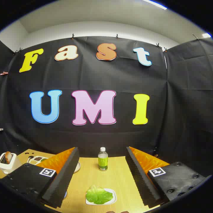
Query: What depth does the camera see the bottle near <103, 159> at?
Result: Approx. 0.497 metres
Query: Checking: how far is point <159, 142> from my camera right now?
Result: Approx. 0.902 metres
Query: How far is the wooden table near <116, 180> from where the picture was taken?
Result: Approx. 0.409 metres
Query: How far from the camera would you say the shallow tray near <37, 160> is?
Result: Approx. 0.515 metres
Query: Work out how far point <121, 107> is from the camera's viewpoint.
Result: Approx. 0.839 metres
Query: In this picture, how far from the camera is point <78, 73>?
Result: Approx. 0.799 metres
